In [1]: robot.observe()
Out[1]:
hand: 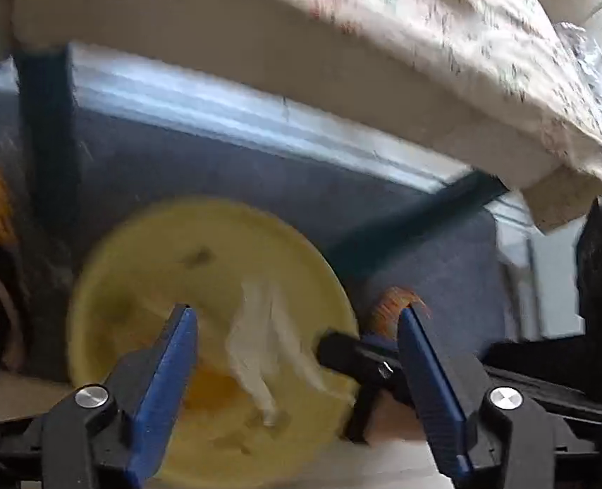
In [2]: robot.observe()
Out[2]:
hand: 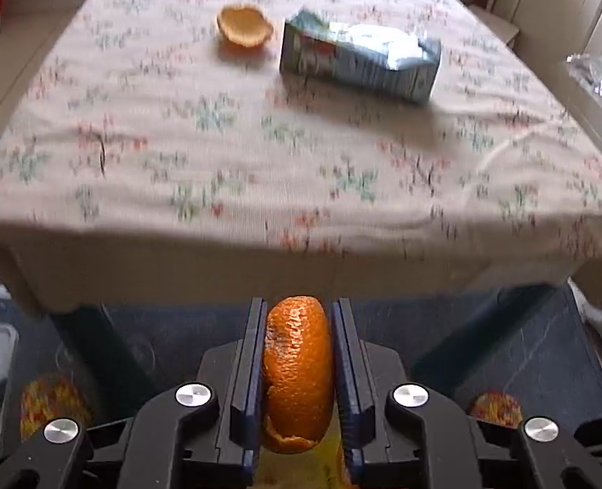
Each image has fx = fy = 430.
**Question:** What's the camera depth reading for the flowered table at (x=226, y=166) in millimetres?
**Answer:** 249

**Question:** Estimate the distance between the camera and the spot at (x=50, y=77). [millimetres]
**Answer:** 278

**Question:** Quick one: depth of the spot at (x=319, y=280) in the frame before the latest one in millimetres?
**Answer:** 361

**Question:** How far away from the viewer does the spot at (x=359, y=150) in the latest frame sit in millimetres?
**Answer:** 279

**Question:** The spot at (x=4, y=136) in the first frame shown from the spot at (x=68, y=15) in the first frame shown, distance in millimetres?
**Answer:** 396

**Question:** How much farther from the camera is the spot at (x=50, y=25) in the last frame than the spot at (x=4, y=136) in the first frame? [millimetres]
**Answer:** 649

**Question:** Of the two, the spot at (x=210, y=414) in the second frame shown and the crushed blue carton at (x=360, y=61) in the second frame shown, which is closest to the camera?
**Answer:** spot at (x=210, y=414) in the second frame shown

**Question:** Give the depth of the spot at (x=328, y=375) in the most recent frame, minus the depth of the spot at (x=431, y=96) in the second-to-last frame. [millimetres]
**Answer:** -157

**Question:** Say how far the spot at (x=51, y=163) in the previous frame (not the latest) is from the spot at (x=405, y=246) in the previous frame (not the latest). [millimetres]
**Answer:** 430

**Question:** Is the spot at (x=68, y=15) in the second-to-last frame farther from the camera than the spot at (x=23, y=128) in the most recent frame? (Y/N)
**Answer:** N.

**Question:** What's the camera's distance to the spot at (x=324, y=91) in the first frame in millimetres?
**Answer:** 271

